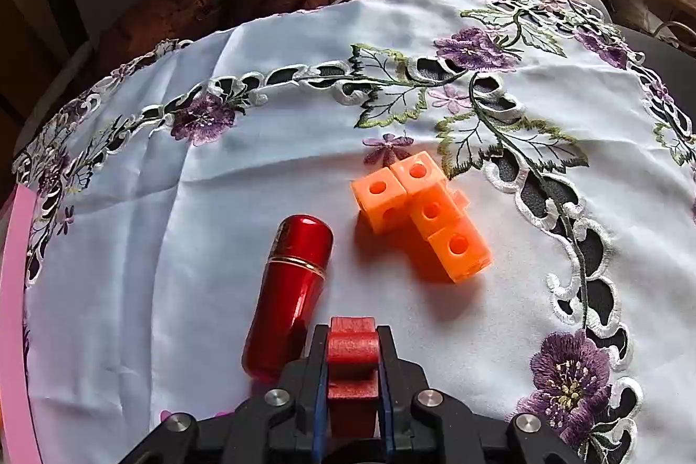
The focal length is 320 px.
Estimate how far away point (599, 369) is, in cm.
10.7
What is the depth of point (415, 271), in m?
0.144
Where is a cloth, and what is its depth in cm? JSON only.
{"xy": [167, 177], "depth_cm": 19.1}
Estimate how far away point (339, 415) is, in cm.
9.7
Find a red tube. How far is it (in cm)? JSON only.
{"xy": [295, 270], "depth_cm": 13.0}
